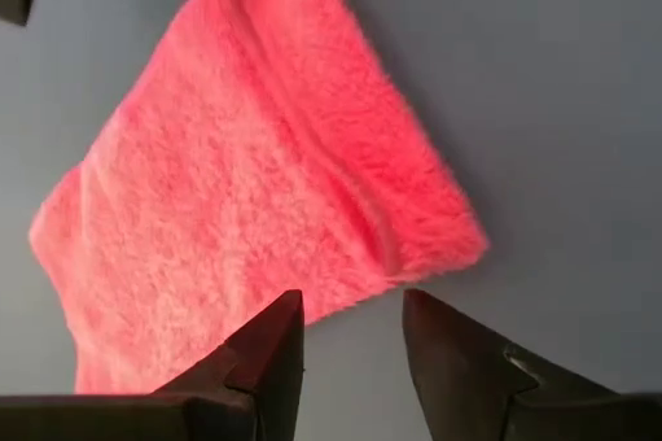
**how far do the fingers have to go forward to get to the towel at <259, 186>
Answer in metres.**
0.063 metres along the approach axis.

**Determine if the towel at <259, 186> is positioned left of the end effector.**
Yes

